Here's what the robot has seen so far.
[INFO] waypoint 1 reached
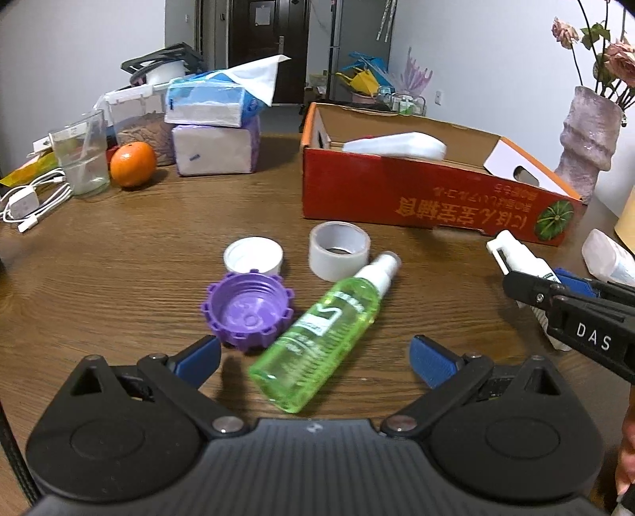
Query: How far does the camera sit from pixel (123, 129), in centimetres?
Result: 32.9
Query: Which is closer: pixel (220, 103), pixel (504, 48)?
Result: pixel (220, 103)
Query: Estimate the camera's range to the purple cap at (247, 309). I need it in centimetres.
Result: 18.2
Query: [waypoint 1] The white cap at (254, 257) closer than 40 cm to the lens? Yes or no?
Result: Yes
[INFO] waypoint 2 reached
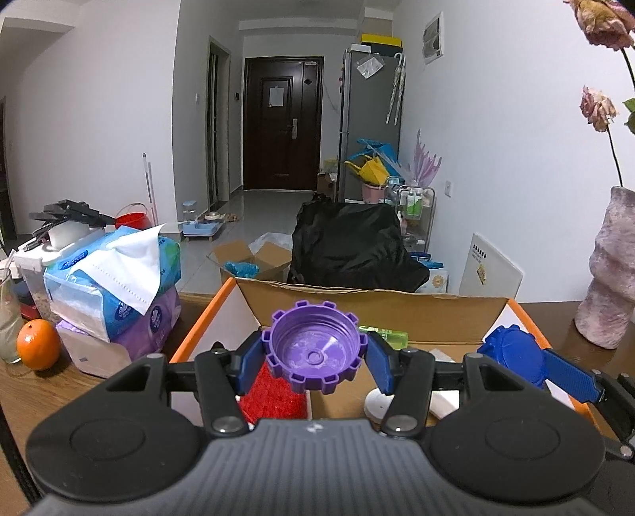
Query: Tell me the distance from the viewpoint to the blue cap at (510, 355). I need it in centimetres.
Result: 14.0
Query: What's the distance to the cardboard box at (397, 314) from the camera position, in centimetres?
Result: 31.9
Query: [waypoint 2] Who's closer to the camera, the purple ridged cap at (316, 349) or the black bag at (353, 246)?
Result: purple ridged cap
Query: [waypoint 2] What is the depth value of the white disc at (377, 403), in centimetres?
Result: 24.2
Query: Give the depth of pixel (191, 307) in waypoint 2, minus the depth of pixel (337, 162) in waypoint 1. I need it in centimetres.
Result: 14.6
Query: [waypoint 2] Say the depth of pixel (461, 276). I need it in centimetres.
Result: 138.2
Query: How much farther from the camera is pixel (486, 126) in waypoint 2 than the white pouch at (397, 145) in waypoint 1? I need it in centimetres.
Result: 90.0
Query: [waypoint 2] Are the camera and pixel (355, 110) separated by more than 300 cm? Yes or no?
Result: No
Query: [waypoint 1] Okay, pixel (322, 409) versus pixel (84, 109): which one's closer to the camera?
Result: pixel (322, 409)
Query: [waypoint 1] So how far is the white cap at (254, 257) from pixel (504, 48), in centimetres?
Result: 142.1
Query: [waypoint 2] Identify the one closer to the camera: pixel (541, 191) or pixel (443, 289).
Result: pixel (541, 191)
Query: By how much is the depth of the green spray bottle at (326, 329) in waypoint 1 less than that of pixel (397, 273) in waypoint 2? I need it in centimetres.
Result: 109.2
